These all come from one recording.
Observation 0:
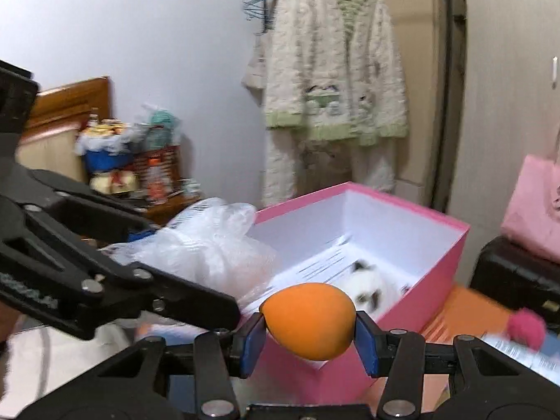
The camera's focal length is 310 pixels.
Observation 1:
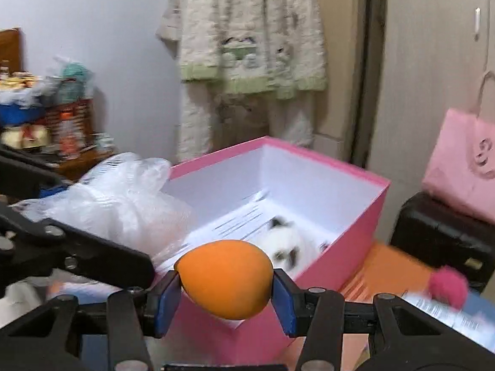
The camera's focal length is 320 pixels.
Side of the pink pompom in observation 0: right.
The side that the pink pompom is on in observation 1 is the right.
